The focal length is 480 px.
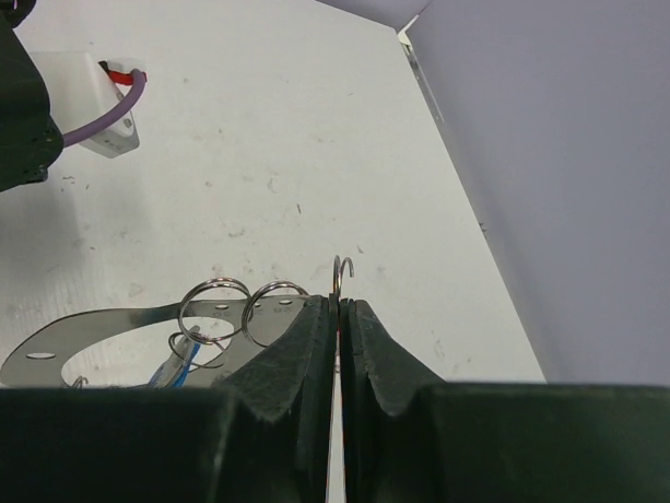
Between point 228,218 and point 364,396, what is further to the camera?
point 228,218

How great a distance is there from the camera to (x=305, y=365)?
8.9 cm

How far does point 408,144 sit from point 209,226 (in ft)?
1.315

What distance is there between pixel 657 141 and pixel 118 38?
2.189 feet

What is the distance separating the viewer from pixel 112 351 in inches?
14.83

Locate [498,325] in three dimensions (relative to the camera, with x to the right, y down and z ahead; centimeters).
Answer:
(24.2, 10.9, 69.5)

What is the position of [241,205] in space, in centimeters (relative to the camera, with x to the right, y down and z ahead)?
(-10.0, -5.0, 51.2)

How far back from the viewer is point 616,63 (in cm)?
63.4

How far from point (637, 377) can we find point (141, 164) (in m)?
0.685

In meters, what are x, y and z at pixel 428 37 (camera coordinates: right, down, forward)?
(0.180, -0.407, 0.892)

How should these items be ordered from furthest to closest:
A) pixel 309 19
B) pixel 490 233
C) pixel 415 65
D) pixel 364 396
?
pixel 415 65 → pixel 490 233 → pixel 309 19 → pixel 364 396

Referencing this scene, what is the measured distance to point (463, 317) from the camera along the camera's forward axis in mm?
653

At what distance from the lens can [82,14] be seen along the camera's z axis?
0.497 meters

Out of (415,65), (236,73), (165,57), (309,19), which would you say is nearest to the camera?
(165,57)

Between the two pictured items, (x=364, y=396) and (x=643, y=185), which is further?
(x=643, y=185)

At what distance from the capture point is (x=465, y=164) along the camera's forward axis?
2.751ft

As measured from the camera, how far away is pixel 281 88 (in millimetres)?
636

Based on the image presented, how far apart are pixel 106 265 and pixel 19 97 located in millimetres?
243

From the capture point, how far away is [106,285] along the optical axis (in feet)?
1.298

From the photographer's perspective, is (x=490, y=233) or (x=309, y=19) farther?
(x=490, y=233)

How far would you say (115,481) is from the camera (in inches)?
1.22

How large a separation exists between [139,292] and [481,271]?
0.508 meters

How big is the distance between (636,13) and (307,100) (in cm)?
45.4
